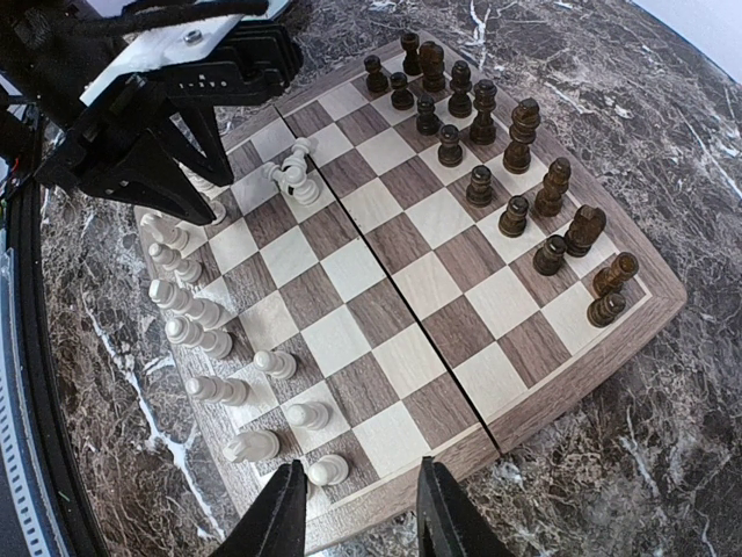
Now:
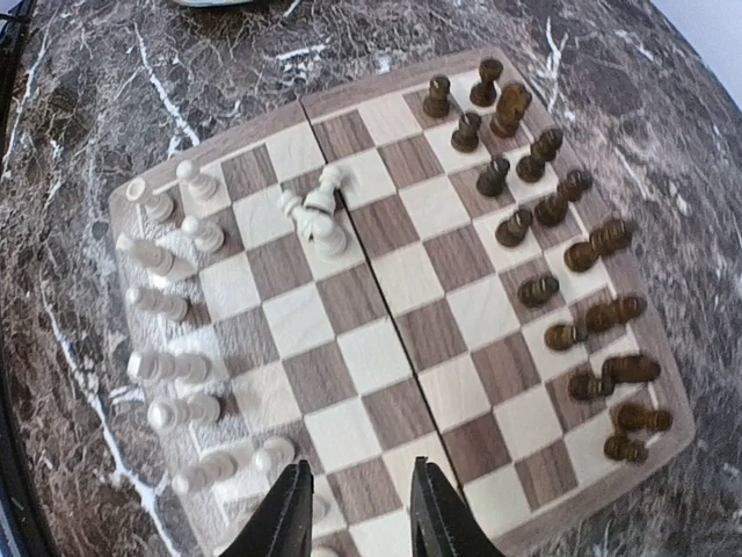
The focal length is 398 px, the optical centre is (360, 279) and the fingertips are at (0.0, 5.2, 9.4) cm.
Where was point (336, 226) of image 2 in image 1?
[308, 178]
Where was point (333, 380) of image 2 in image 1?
[321, 294]
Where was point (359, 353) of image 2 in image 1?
[340, 269]
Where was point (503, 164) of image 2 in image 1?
[427, 101]
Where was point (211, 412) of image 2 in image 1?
[223, 343]
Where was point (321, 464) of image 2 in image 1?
[320, 371]
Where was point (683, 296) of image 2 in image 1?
[642, 184]
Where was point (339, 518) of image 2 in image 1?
[342, 421]
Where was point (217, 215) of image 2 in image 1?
[219, 196]
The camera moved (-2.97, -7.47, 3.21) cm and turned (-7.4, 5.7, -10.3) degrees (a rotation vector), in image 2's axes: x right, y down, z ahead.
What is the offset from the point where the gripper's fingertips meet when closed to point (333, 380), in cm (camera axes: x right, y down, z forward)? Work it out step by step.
In image 1: (321, 294)
Lens distortion: small
With the camera's turn undone = (321, 294) rotated by (7.4, -5.7, 10.3) degrees = (283, 232)
Disparity in y = 232 - 380 = -148 px
Pixels from centre = 232 - 279 = -47 px
Depth = (focal length * move down - pixels from centre * move ahead) / disparity = (398 * (-7.47) - (-47) * 3.21) / (-148) = (-2973.06 - (-150.87)) / (-148) = -2822.19 / (-148) = 19.1 cm
Right of the camera = (x - centre x) * depth / focal length = (333 - 360) * 19.1 / 398 = -1.3 cm
Down from the camera = (y - centre y) * depth / focal length = (380 - 279) * 19.1 / 398 = 4.8 cm
Offset = (right, down, depth) - fingertips = (-1.3, 4.8, 19.1) - (0.0, 5.2, 9.4) = (-1.3, -0.4, 9.7) cm
Between the fingers? no
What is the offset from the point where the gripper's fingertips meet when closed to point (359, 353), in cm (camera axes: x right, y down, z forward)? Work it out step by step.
In image 1: (340, 269)
Lens distortion: small
With the camera's turn undone = (340, 269) rotated by (7.4, -5.7, 10.3) degrees = (306, 210)
Disparity in y = 210 - 353 = -143 px
Pixels from centre = 210 - 279 = -69 px
Depth = (focal length * move down - pixels from centre * move ahead) / disparity = (398 * (-7.47) - (-69) * 3.21) / (-143) = (-2973.06 - (-221.49)) / (-143) = -2751.57 / (-143) = 19.2 cm
Right of the camera = (x - centre x) * depth / focal length = (359 - 360) * 19.2 / 398 = 0.0 cm
Down from the camera = (y - centre y) * depth / focal length = (353 - 279) * 19.2 / 398 = 3.6 cm
Offset = (right, down, depth) - fingertips = (0.0, 3.6, 19.2) - (0.0, 5.2, 9.4) = (0.0, -1.6, 9.8) cm
Between the fingers? no
